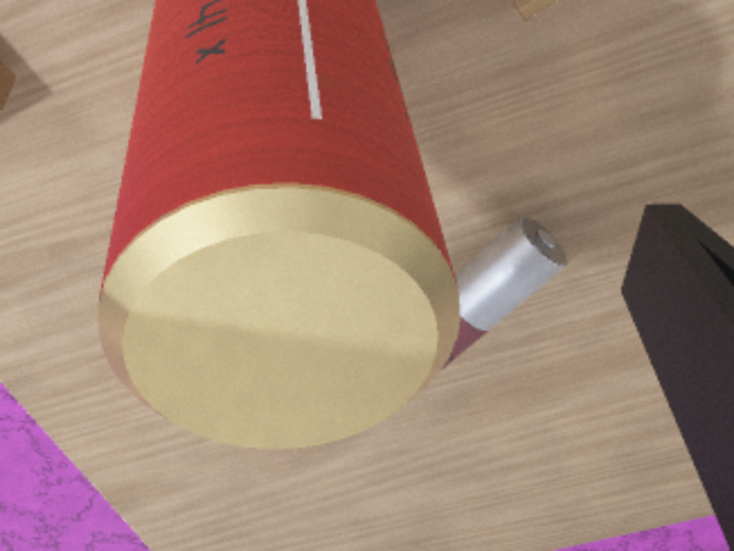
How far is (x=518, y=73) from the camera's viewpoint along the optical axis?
0.252 metres

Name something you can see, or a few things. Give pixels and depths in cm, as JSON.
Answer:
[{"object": "battery", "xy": [505, 277], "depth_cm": 28.1}, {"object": "can", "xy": [273, 190], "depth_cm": 11.0}]

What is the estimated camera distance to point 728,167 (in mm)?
285

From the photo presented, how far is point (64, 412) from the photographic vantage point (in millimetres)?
333

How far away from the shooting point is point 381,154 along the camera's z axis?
0.125 m

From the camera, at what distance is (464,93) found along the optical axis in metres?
0.255

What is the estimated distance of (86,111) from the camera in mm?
243
